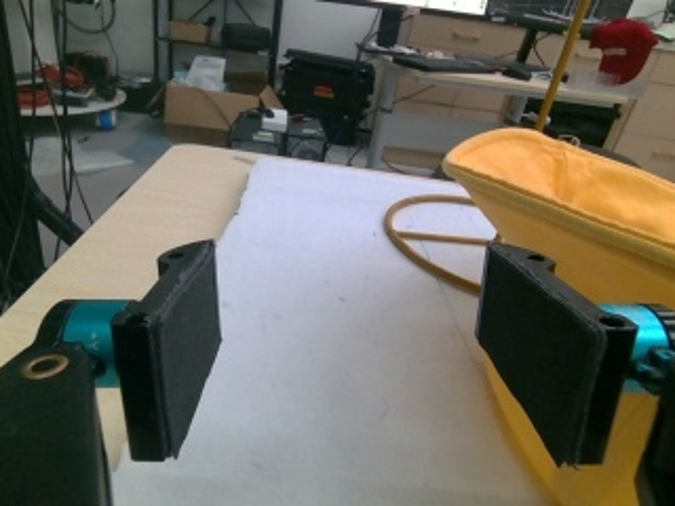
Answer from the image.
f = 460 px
1. what is distance of point <465, 30> to the camera
No need to be exact. Answer in a sentence.
Point <465, 30> sits about 2.4 m away.
2. I need to know which of point <627, 81> and the yellow hat at pixel <619, 207> is farther from the camera. Tell me briefly.
Point <627, 81>, I'd say.
3. What distance is point <365, 98> from the camera at? No need to be exact. Tell me briefly.
Maybe 2.7 m.
4. At what distance from the camera does point <266, 85> appear? No need to be exact. Tell me briefly.
2.6 m from the camera.
5. Estimate how far from the lens point <193, 30> is. No need to be exact. Answer in a sentence.
The camera is 2.7 m from point <193, 30>.
6. What depth does the camera see point <104, 76> at? No need to be exact. Tell me briefly.
Around 2.6 m.
7. Tell me the distance from the camera to point <245, 85>. No need to be exact. Tell me briefly.
Looks like 2.6 m.
